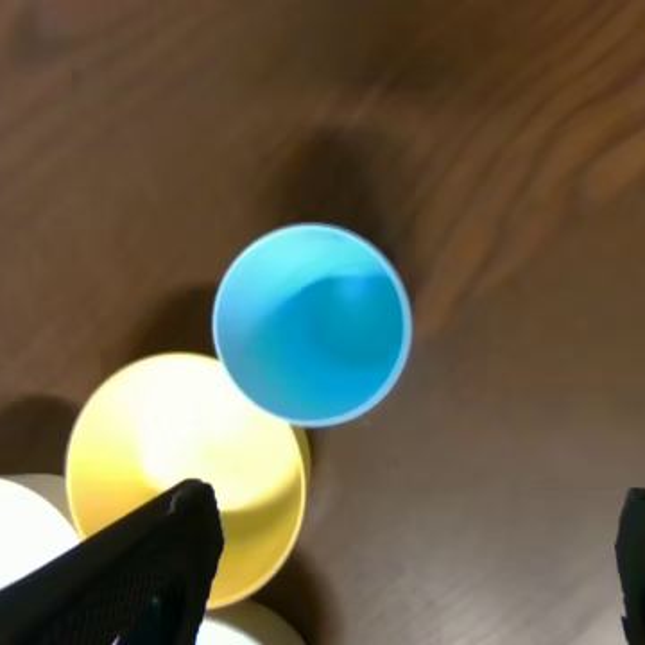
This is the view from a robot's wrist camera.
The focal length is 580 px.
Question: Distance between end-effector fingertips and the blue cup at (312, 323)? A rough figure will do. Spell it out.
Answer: two hundred eleven millimetres

